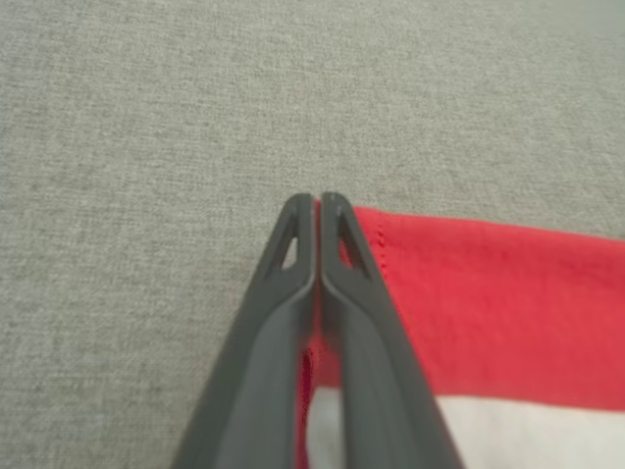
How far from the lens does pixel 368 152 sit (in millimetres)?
161

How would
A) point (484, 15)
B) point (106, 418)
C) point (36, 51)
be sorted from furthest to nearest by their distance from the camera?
point (484, 15) → point (36, 51) → point (106, 418)

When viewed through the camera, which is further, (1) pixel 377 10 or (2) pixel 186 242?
(1) pixel 377 10

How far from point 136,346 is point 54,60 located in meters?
0.105

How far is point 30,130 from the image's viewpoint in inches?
5.35

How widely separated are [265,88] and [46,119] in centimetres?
7.2

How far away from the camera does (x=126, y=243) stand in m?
0.124

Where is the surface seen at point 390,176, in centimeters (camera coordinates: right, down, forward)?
(2.6, -2.0, 15.7)

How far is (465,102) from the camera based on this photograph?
189mm

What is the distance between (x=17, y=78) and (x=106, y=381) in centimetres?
10.3

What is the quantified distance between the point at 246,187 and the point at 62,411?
2.86 inches

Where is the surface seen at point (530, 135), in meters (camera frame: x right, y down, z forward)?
(0.087, -0.039, 0.186)

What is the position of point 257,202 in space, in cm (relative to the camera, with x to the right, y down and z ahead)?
(-1.5, -1.0, 14.0)

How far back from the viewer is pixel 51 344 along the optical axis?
0.108 meters

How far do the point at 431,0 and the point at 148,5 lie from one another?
0.147 meters

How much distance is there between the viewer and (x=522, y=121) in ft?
0.624

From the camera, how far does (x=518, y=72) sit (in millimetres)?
213

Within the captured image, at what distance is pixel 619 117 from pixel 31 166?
23.2 cm

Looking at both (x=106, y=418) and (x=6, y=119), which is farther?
(x=6, y=119)

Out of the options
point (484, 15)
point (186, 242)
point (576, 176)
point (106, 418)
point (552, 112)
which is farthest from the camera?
point (484, 15)

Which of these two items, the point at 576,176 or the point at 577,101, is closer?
the point at 576,176

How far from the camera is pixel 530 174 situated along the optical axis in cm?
17.3

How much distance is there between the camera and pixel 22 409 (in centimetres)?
10.0
